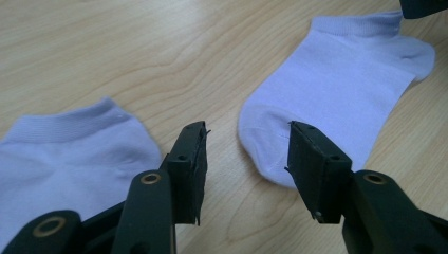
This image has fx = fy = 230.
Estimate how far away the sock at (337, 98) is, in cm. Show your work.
Physical span: about 8.3 cm
Edge pixels: (288, 58), (378, 132)
Apparent span = sqrt((378 - 288)^2 + (132 - 58)^2) = 117 px
Depth = focal length * physical span / apparent span = 230 * 8.3 / 117 = 16.3 cm
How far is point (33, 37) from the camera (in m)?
0.18
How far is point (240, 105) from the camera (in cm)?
15.9
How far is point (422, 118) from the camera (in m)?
0.16
